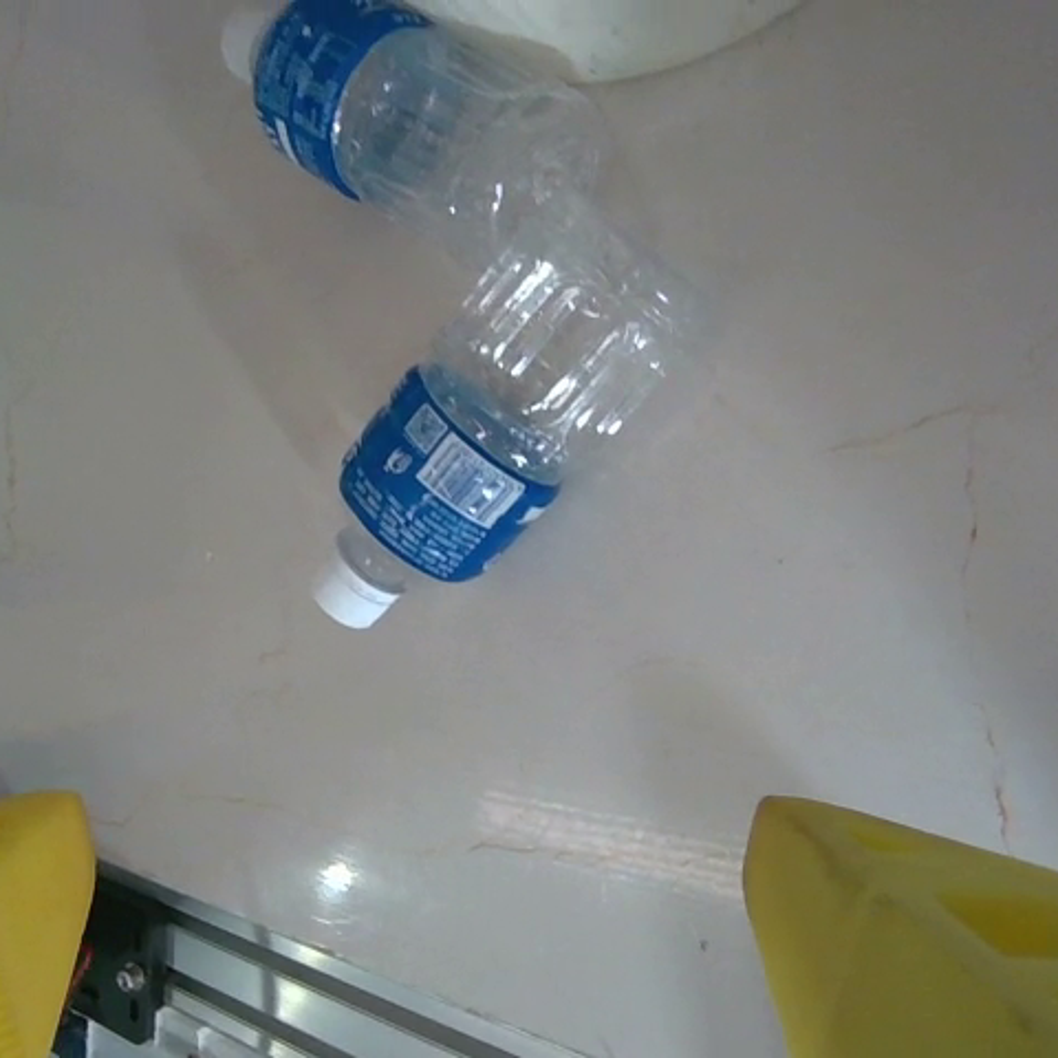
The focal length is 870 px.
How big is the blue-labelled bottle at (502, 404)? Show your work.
True span: about 16.5 cm
Edge pixels: (324, 606), (639, 250)
Span in pixels = sqrt((639 - 324)^2 + (606 - 250)^2) = 475 px
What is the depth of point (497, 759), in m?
0.323
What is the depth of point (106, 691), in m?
0.444
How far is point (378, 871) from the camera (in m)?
0.351
